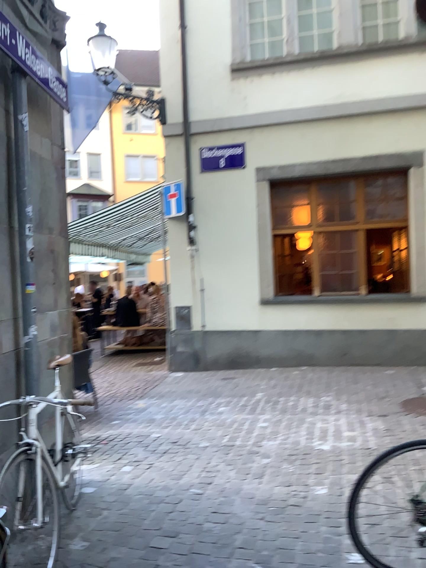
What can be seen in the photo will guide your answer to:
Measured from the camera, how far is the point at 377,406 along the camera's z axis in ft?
16.3

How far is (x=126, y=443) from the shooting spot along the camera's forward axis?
4242 millimetres

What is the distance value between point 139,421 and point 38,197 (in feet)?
9.25

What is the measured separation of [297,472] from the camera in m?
3.36

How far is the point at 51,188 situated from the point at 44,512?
2.06 m

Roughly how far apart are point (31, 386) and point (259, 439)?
216 centimetres

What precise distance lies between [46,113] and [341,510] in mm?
3164

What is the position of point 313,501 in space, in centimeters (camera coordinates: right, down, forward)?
(62, 137, 290)

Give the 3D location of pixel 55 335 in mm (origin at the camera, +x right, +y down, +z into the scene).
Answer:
(-1057, 386, 3184)

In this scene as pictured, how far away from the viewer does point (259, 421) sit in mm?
4723

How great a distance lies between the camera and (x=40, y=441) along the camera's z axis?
2.24 m

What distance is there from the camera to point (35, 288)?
10.0ft

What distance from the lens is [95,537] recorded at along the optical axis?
8.49 feet

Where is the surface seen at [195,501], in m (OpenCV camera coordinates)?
(-0.11, 1.41, 2.98)

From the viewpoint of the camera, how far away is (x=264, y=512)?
280 centimetres

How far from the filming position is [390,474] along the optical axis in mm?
3195

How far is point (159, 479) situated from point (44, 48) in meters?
3.12
